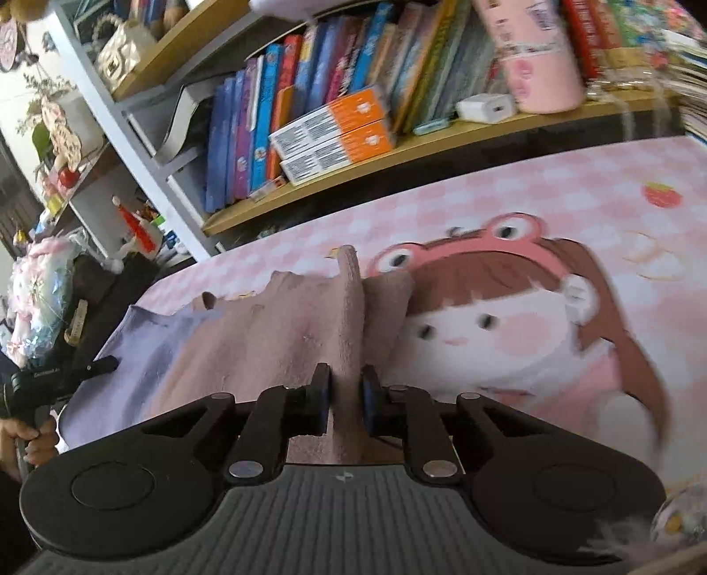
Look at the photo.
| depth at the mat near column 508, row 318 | 16 cm. |
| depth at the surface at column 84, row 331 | 50 cm. |
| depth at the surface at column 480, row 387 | 14 cm. |
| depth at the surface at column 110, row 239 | 72 cm. |
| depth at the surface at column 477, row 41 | 27 cm. |
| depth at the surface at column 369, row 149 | 36 cm. |
